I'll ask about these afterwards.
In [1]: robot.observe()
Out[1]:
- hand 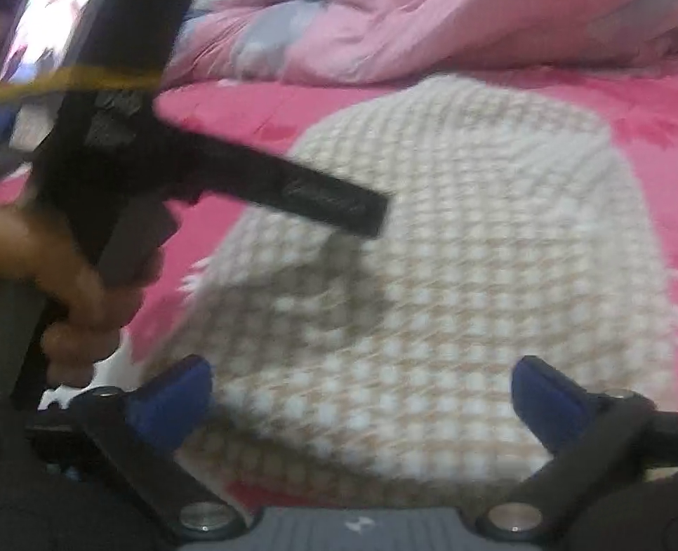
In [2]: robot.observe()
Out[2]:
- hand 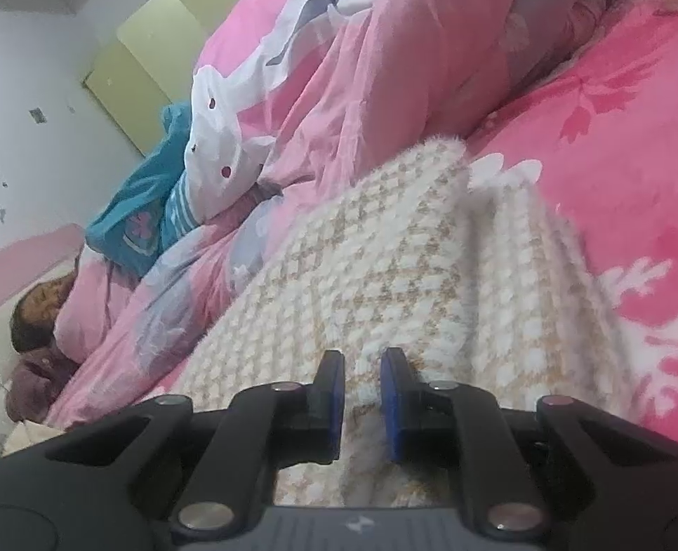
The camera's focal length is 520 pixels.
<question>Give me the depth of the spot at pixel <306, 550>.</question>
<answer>Around 0.054 m</answer>
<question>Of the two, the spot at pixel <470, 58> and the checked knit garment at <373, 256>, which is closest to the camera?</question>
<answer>The checked knit garment at <373, 256></answer>
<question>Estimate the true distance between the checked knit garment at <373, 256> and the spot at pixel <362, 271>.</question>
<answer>Around 0.009 m</answer>
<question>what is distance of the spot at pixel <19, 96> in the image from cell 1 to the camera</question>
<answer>Around 0.151 m</answer>
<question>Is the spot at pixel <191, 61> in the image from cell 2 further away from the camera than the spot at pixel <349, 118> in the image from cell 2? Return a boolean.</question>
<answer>True</answer>
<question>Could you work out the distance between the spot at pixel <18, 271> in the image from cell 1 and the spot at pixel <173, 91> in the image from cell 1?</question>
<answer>Around 0.761 m</answer>
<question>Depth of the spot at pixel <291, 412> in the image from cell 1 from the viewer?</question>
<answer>Around 0.196 m</answer>
